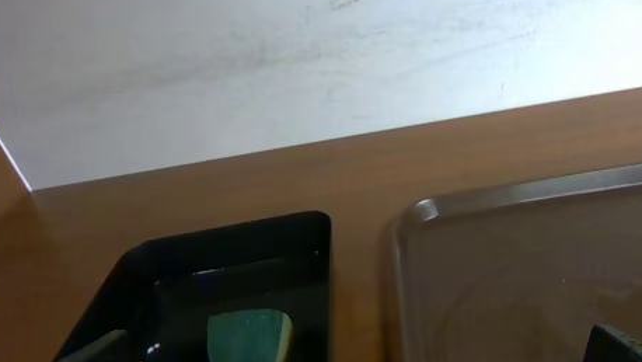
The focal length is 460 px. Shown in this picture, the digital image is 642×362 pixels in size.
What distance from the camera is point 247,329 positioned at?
0.305 meters

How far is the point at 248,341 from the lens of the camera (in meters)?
0.297

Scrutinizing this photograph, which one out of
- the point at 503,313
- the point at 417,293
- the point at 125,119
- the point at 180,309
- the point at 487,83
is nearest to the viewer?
the point at 503,313

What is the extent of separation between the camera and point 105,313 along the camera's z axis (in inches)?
14.09

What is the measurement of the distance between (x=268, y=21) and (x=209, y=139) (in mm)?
190

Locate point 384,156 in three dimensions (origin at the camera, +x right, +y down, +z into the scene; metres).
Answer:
(0.079, -0.030, 0.555)

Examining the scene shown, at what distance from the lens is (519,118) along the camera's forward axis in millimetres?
562

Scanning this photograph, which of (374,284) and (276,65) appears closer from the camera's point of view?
(374,284)

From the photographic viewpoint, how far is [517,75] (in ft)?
1.884

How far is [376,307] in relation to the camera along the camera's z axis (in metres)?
0.336

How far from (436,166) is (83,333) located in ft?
1.193

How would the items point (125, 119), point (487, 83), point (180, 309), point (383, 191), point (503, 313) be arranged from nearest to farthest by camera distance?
point (503, 313) → point (180, 309) → point (383, 191) → point (487, 83) → point (125, 119)

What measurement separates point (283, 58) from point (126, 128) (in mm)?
253

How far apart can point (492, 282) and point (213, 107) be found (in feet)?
1.488

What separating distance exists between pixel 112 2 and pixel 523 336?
587 mm

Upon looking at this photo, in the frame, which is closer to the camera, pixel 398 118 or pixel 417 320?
pixel 417 320

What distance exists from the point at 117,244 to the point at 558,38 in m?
0.578

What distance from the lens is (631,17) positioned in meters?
0.524

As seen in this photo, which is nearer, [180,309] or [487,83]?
[180,309]

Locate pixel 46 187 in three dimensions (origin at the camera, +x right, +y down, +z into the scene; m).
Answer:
(-0.419, 0.010, 0.738)

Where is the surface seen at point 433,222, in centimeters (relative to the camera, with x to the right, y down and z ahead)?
(10.4, 3.8, 40.9)

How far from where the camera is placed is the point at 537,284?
1.028ft

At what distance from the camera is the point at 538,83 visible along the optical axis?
0.576 meters
